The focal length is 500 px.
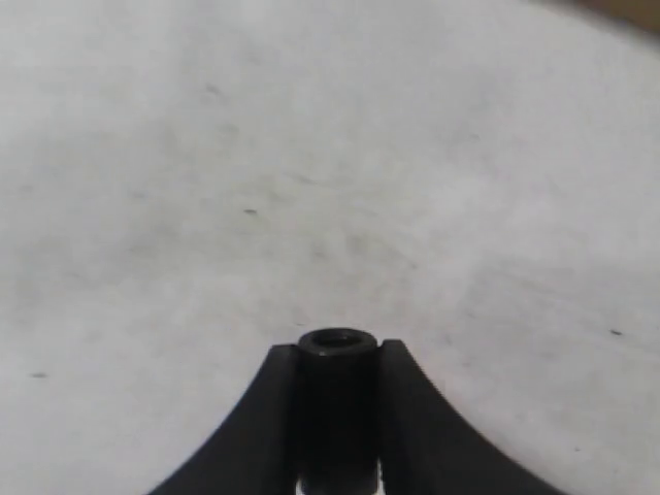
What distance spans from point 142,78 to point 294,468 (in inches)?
11.48

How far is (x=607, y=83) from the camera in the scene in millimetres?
225

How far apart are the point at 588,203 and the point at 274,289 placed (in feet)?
0.505

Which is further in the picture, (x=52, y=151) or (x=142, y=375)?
(x=52, y=151)

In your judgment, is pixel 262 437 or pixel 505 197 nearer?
pixel 262 437

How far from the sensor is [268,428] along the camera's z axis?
8.1cm

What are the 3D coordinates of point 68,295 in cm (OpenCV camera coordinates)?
(-16.4, 4.3, 31.5)

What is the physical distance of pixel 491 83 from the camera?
24.4 cm

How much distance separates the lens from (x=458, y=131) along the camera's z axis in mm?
246

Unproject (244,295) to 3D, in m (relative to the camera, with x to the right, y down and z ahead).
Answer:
(-0.048, 0.037, 0.271)

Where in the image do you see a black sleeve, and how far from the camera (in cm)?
(334,403), 10.2 cm

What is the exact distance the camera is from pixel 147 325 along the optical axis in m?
0.290

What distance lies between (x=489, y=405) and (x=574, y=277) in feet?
0.214

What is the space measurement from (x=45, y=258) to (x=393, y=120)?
0.780ft

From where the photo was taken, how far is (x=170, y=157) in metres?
0.305

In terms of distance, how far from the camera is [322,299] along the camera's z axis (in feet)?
0.836

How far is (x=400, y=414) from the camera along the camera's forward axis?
8.4 cm

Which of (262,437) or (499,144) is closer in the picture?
(262,437)
